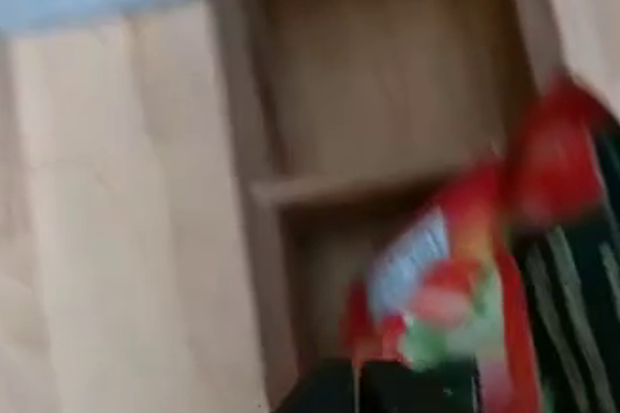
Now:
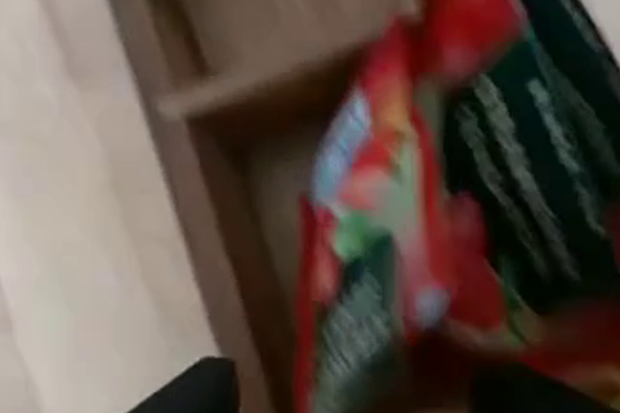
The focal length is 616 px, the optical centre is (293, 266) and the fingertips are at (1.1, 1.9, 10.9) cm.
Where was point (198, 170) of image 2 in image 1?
[281, 256]
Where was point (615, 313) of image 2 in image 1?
out of view
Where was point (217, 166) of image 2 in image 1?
[291, 253]
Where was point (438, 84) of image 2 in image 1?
[515, 227]
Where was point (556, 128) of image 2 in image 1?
[618, 289]
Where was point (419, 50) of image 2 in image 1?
[503, 195]
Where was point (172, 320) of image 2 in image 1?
[207, 374]
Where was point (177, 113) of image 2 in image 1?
[269, 199]
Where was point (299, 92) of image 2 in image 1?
[380, 205]
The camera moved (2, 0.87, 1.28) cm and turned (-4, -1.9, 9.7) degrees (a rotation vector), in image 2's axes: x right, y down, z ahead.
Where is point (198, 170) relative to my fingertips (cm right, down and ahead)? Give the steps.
Same point in image 1: (281, 256)
Lens distortion: small
Without the rotation = (281, 256) rotated by (4, 1.9, -9.7) degrees = (296, 214)
Shift in x = 296 - 198 = 98 px
Pixels from centre = 296 - 293 = 3 px
Depth = (focal length * move right - pixels from centre * move ahead) / shift = (616 * 2 - 3 * 1.28) / 98 = (1232 - 3.84) / 98 = 1228.16 / 98 = 12.5 cm
Right of the camera = (x - centre x) * depth / focal length = (198 - 293) * 12.5 / 616 = -1.9 cm
Down from the camera = (y - centre y) * depth / focal length = (170 - 266) * 12.5 / 616 = -1.9 cm
From the fingertips = (right, down, depth) - fingertips = (-1.9, -1.9, 12.5) - (1.1, 1.9, 10.9) = (-3.0, -3.8, 1.6) cm
Would closing now pinch that exact spot? no
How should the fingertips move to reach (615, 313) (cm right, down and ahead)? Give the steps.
Same point in image 1: out of view, so can't triangulate
Depth: about 9.7 cm
Right of the camera = (x - centre x) * depth / focal length = (615 - 293) * 9.7 / 616 = 5.1 cm
Down from the camera = (y - centre y) * depth / focal length = (313 - 266) * 9.7 / 616 = 0.7 cm
From the fingertips = (right, down, depth) - fingertips = (5.1, 0.7, 9.7) - (1.1, 1.9, 10.9) = (4.0, -1.2, -1.2) cm
Would closing now pinch that exact spot? maybe
